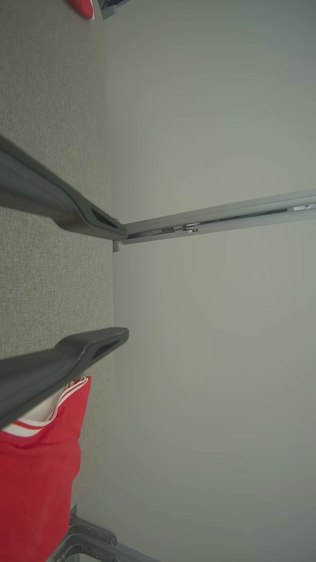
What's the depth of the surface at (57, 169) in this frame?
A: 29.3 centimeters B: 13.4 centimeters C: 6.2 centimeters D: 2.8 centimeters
A
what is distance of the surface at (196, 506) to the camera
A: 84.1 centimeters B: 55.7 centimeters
B
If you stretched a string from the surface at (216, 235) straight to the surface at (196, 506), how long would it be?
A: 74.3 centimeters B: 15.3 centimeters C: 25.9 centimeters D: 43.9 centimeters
A
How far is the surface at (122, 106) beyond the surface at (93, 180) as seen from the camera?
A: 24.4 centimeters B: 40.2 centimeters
B
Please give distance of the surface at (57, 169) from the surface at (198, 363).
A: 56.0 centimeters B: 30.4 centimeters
A
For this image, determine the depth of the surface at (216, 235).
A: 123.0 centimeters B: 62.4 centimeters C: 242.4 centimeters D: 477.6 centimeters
B
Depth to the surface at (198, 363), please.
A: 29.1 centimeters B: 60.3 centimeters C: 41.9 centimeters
B
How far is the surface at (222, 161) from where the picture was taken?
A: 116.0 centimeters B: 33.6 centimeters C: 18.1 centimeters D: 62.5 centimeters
D
